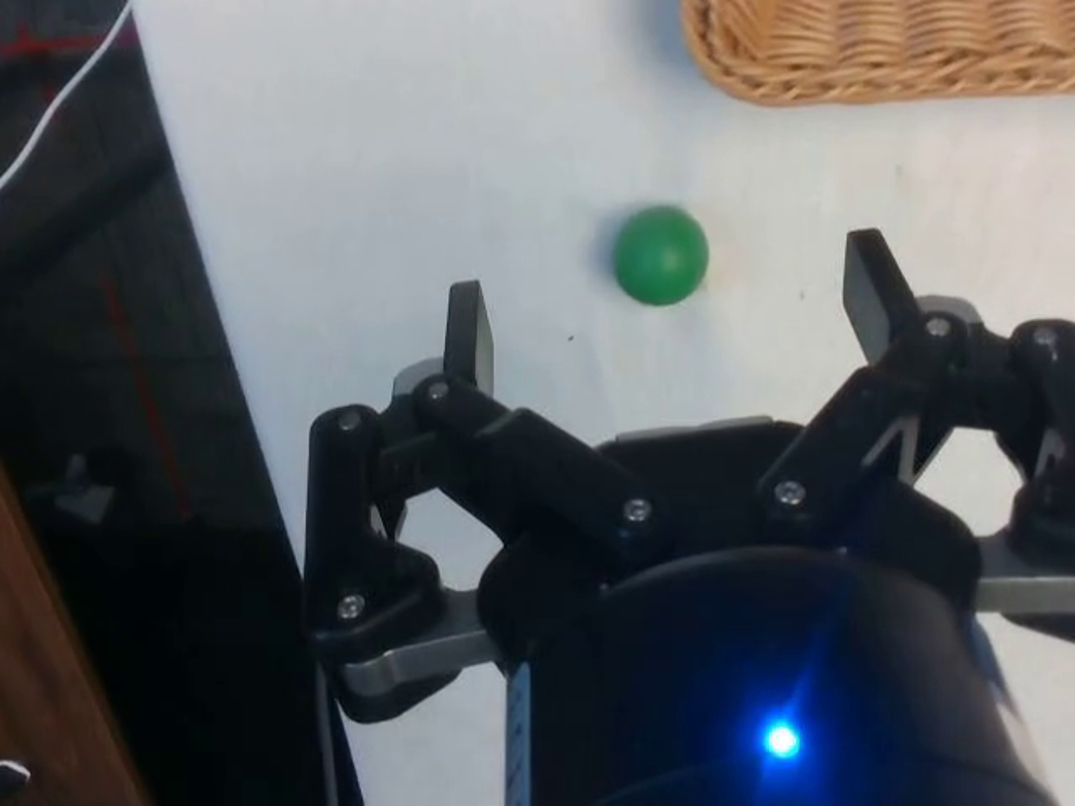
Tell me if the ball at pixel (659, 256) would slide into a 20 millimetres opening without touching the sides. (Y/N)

N

